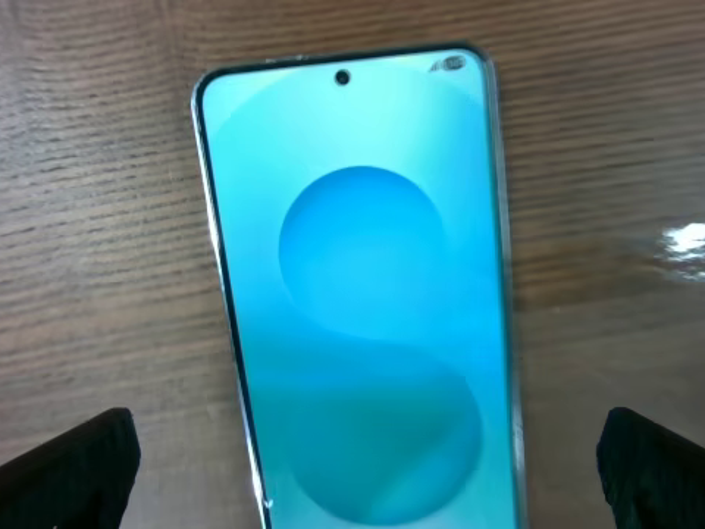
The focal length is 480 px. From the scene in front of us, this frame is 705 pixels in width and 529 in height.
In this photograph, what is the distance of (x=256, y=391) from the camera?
0.123 m

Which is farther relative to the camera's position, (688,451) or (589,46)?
(589,46)

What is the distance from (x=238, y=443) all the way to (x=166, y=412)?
0.021m

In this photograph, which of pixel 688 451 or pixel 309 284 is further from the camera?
pixel 309 284

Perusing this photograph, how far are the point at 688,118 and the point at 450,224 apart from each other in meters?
0.072

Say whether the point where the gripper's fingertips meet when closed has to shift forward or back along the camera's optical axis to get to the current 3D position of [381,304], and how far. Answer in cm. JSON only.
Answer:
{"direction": "forward", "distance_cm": 2.4}

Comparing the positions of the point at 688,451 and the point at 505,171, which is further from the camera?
the point at 505,171

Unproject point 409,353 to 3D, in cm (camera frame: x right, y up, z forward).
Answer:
(1.4, -2.3, 12.1)

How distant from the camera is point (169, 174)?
0.399 ft

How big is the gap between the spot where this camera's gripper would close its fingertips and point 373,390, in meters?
0.027

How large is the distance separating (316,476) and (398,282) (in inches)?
2.21

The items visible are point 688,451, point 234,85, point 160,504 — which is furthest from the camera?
point 160,504

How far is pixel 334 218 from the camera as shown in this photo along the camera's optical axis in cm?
11.6

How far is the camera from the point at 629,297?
5.04 inches

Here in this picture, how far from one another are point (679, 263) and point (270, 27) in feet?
0.410

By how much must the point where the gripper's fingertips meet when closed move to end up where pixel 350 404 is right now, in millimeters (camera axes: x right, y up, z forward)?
(-4, -2, 28)

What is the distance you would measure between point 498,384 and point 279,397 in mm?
57

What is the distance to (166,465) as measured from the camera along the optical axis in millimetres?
132

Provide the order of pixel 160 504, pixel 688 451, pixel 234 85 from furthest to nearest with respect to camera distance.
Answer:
pixel 160 504 → pixel 234 85 → pixel 688 451

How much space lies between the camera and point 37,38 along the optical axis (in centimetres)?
11.7

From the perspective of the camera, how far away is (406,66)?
111 mm

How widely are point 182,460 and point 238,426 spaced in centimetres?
1.8

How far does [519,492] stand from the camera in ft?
0.437

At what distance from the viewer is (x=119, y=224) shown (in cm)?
12.3

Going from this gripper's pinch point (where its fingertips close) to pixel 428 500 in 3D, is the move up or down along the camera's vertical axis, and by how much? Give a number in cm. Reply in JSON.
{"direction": "down", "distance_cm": 2.9}

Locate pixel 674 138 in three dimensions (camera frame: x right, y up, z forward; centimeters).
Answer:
(8.6, 3.4, 12.2)

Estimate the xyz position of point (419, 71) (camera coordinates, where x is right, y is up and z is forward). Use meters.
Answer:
(0.016, 0.045, 0.111)
